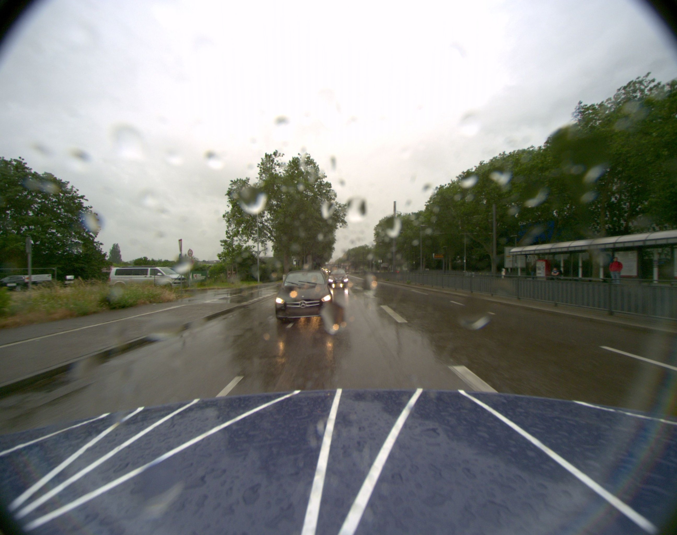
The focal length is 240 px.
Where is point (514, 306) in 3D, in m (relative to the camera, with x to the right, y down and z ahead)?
(6.44, 1.33, 8.76)

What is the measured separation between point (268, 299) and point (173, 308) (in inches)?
201

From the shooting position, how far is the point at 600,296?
20.9 ft

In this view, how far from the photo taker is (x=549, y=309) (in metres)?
7.84

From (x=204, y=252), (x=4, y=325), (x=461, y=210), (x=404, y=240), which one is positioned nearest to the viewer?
(x=4, y=325)

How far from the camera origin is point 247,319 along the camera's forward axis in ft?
27.5

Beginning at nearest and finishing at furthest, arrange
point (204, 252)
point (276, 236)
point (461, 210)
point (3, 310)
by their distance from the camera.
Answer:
point (3, 310) → point (204, 252) → point (276, 236) → point (461, 210)

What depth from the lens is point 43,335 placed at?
588 centimetres

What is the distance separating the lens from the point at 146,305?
9928 millimetres

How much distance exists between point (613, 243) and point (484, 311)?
39.8ft

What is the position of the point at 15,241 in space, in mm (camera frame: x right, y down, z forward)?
(-33747, -2993, 24748)

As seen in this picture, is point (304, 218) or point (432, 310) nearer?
point (432, 310)

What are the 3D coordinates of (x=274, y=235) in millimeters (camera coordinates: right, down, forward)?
(-9679, -5128, 35349)

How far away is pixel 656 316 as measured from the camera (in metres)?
5.32

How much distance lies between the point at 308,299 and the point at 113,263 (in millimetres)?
48271

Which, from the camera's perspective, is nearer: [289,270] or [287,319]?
[287,319]

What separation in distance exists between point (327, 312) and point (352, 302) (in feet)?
14.9

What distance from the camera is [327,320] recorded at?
7.55 m

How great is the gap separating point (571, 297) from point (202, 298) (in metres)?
16.4

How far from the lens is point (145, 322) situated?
737 cm

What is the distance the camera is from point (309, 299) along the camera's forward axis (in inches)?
269

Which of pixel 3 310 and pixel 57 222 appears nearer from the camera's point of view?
pixel 3 310

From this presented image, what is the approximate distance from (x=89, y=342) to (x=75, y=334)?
0.91 m
